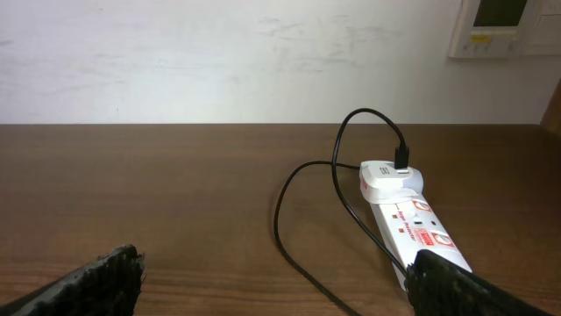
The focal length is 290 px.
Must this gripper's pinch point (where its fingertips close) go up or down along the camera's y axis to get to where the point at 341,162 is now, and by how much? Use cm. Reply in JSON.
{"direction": "up", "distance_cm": 2.5}

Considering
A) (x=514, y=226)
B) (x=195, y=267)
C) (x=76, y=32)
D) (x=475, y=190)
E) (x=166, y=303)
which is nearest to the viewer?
(x=166, y=303)

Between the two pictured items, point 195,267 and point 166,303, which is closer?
point 166,303

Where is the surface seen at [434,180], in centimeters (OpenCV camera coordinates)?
(23.8, 3.5, 43.0)

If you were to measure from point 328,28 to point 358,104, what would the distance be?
166mm

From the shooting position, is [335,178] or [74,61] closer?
[335,178]

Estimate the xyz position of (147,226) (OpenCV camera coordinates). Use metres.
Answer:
(-0.161, 0.085, 0.350)

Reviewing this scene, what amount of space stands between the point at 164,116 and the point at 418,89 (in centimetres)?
54.1

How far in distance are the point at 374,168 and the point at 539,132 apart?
476 mm

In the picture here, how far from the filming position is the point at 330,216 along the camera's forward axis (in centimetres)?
36.1

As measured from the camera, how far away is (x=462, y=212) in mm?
365

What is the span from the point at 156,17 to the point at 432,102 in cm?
57.3

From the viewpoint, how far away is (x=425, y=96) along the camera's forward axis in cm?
58.9

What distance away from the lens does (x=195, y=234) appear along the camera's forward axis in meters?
0.336

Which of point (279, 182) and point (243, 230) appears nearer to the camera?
point (243, 230)

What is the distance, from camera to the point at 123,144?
543 millimetres

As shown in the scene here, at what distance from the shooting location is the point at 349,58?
554 millimetres

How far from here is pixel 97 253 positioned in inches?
12.30

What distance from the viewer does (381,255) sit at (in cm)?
30.6

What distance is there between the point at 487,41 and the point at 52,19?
819 mm

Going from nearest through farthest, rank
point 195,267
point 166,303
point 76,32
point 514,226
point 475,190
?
1. point 166,303
2. point 195,267
3. point 514,226
4. point 475,190
5. point 76,32

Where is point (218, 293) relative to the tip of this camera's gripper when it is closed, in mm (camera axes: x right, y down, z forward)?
(-56, 95, 175)

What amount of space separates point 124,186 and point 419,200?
0.409m

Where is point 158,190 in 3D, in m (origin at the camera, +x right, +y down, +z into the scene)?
(-0.174, 0.049, 0.412)

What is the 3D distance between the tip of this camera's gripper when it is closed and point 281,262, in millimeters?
220

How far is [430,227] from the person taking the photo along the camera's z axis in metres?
0.306

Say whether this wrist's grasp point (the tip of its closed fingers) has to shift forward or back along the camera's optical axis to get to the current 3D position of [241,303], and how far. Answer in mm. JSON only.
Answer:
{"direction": "forward", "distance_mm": 166}
